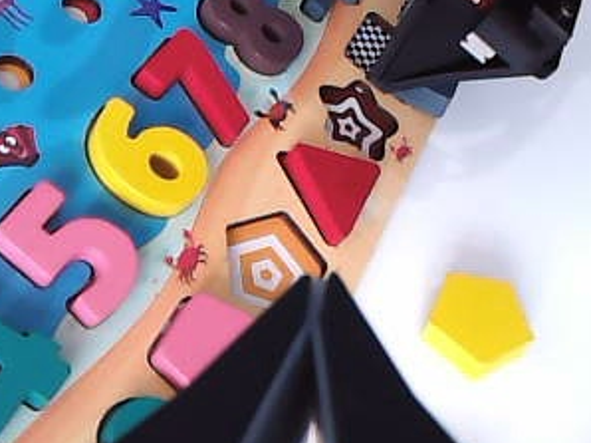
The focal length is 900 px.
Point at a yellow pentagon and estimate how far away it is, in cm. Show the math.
Location: (476, 324)
Edge pixels: (441, 289), (519, 355)
Size in the image = sqrt((519 - 441)**2 + (355 - 289)**2) = 102 px
True size ~ 3.4 cm
Distance from the camera = focal length * true size / size in the image = 900 * 3.4 / 102 = 30.0 cm
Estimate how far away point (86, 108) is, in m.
0.288
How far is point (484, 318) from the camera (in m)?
0.308
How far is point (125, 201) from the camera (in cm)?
27.7
